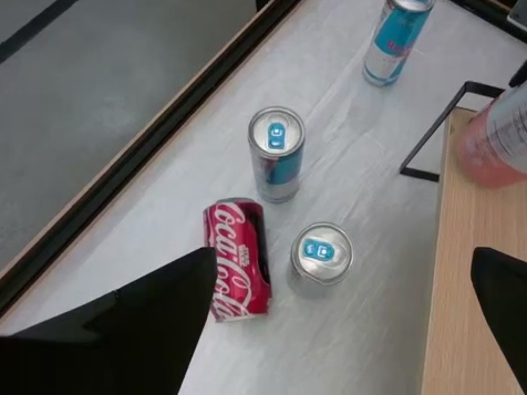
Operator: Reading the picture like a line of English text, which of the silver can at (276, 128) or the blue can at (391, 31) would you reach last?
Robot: the blue can
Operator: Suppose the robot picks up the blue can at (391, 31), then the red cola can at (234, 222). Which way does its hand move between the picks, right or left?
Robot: left
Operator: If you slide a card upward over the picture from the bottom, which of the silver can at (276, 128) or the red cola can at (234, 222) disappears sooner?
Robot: the red cola can
